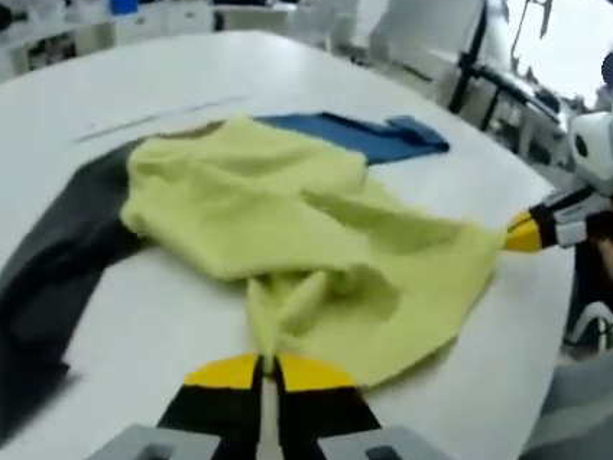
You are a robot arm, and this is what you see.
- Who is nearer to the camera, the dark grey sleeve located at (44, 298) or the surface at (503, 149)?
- The dark grey sleeve located at (44, 298).
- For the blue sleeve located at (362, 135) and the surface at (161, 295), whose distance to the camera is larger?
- The blue sleeve located at (362, 135).
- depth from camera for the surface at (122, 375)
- ~6.0 inches.
